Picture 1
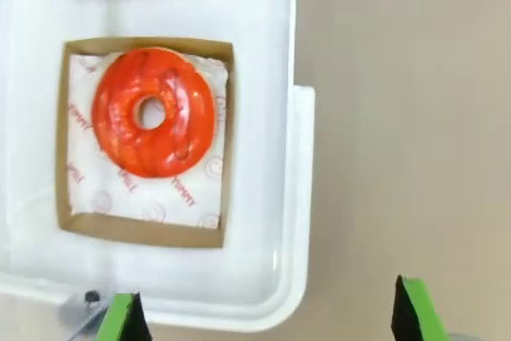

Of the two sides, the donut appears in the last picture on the left.
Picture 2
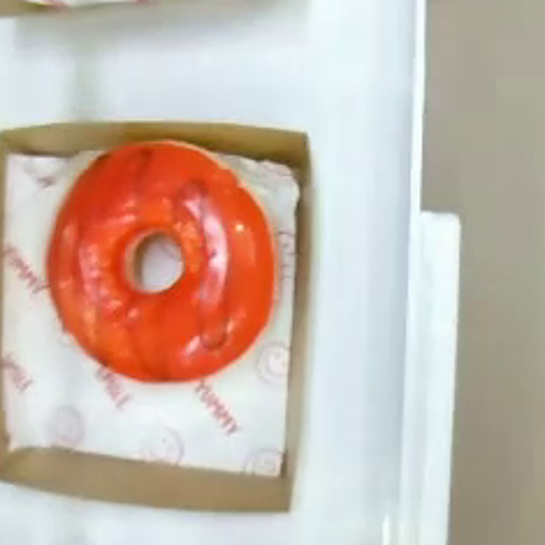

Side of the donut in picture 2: left.
